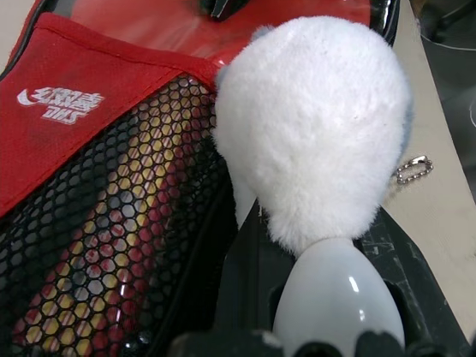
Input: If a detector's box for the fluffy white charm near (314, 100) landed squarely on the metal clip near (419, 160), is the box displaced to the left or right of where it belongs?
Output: right
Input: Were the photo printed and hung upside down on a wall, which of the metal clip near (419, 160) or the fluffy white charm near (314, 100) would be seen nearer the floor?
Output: the fluffy white charm
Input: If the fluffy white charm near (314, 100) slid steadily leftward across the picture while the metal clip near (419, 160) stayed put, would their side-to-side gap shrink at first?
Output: no
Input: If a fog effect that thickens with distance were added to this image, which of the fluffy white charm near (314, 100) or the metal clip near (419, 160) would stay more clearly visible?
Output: the fluffy white charm
